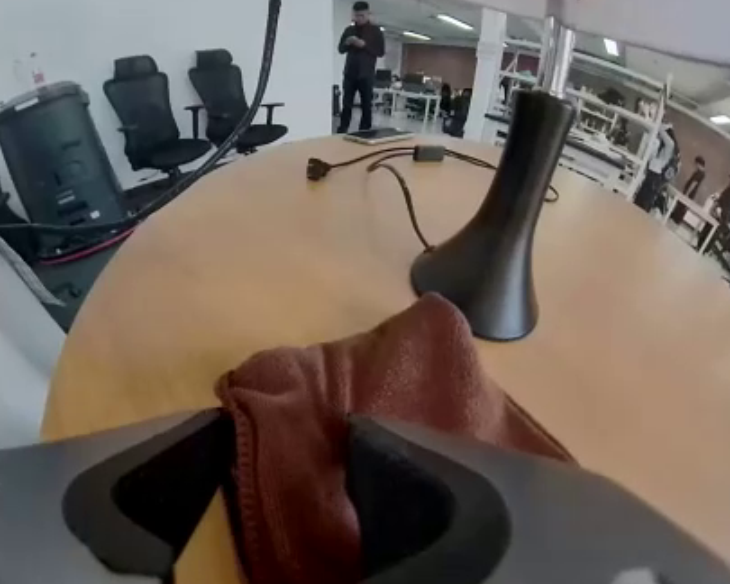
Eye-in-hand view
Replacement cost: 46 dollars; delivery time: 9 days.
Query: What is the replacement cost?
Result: The replacement cost is 46 dollars.
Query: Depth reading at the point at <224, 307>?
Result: Roughly 15.6 cm.
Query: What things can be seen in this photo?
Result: There is a round wooden table, a cloth, a black stand with a cord, a gripper, two office chairs, a large dark bin and some people in the background.
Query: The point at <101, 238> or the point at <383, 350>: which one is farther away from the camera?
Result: I think the point at <101, 238>.
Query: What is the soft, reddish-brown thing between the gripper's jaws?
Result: A piece of cloth
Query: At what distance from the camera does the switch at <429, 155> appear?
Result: Somewhere near 44.0 cm.
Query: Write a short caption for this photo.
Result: A gripper reaches over a wooden tabletop in a busy office workspace.
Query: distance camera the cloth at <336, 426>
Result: It's 10.0 cm away.
